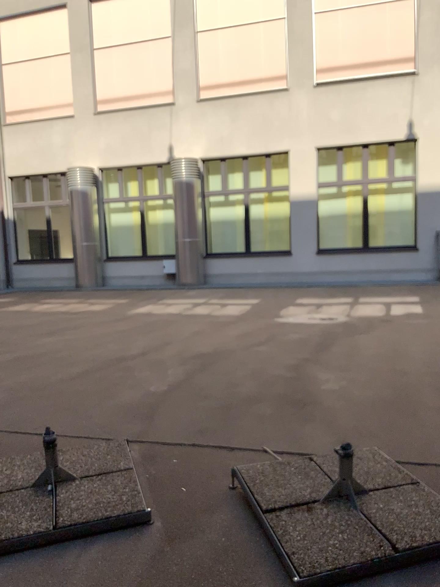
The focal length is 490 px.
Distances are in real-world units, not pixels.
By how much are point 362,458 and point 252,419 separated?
3.47ft

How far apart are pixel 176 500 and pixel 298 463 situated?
65 cm

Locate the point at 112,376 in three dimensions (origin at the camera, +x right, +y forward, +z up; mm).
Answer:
(-1054, 4805, -818)

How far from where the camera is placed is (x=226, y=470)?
2748 mm

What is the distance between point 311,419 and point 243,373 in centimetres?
140

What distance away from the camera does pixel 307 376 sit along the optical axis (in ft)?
15.2

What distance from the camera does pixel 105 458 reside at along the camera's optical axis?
2736 mm

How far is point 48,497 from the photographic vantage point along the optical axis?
7.84ft

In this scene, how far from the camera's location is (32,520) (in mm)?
2254

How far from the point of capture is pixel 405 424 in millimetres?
3340

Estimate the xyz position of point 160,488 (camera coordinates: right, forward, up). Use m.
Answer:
(-0.32, 2.58, -1.03)

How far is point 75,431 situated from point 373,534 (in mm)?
2141

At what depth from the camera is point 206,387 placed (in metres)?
4.39

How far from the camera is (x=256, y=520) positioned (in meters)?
2.26

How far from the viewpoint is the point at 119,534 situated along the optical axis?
2.25m

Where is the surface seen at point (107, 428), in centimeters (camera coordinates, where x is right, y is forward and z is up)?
(-79, 345, -96)
